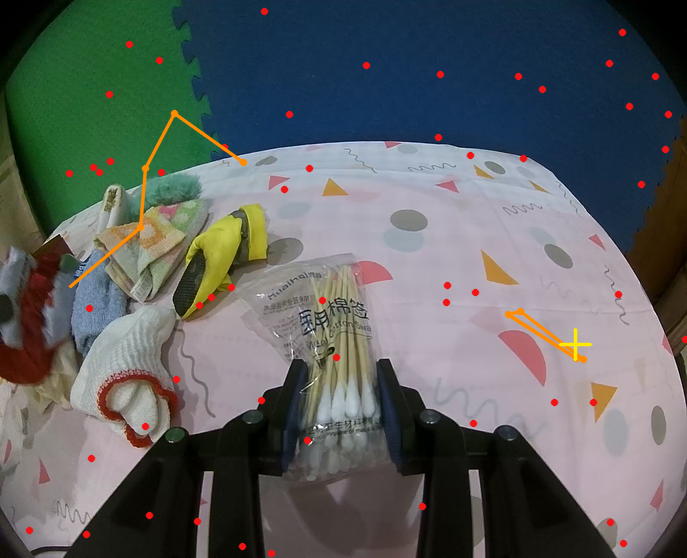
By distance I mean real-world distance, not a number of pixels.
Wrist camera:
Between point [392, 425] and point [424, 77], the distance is forty centimetres.
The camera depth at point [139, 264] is sixteen centimetres.
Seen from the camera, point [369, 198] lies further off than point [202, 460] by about seventeen centimetres.
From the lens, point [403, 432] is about seven centimetres away.
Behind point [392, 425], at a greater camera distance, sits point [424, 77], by eighteen centimetres.
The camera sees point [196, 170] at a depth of thirty-five centimetres.
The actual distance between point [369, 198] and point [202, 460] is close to twenty-three centimetres.
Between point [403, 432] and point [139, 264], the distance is twenty centimetres.
